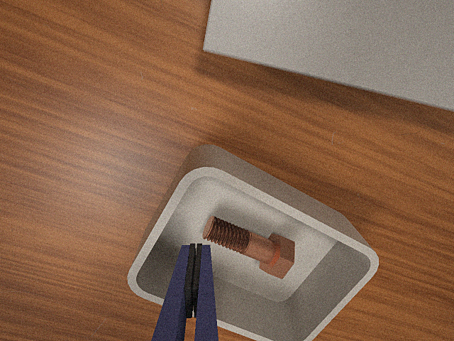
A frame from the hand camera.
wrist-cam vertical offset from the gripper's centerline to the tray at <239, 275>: Down 3.9 inches
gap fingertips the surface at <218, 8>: 4.9 inches
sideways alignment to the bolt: Right 1.5 inches
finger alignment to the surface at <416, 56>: Right 4.9 inches / up 3.5 inches
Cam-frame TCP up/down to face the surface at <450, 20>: Up
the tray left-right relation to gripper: Right
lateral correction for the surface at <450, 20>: Right 5.4 inches
